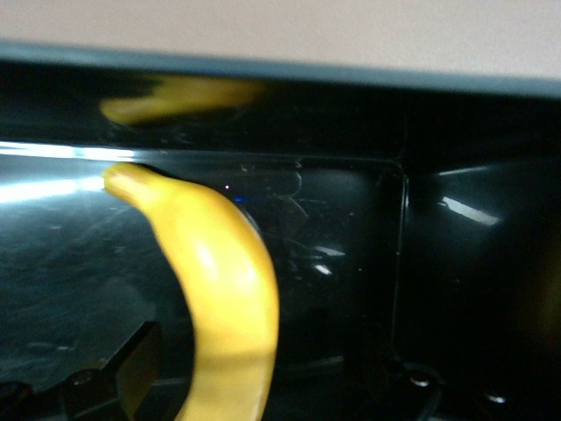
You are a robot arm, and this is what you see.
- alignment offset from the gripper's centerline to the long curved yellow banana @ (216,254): Left by 0.6 inches, then up by 1.9 inches
